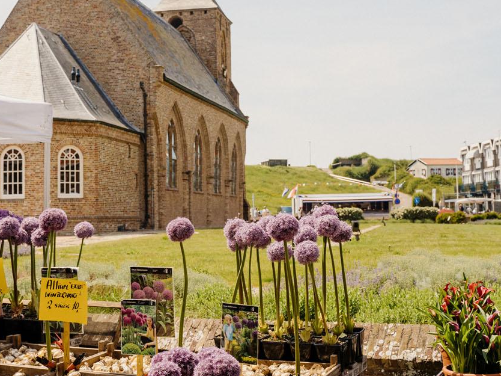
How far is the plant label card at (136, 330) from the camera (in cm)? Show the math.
Edge pixels: (138, 299), (138, 354)
Real span ≈ 36.8 cm
Span in the image = 354 - 299 = 55 px
Focal length ≈ 710 px
Distance from the camera = focal length * real span / span in the image = 710 * 36.8 / 55 = 475.1 cm
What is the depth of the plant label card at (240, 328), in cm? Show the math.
Edge pixels: (241, 304), (240, 361)
Real span ≈ 36.9 cm
Span in the image = sqrt((241 - 240)^2 + (361 - 304)^2) = 57 px
Distance from the camera = focal length * real span / span in the image = 710 * 36.9 / 57 = 459.6 cm
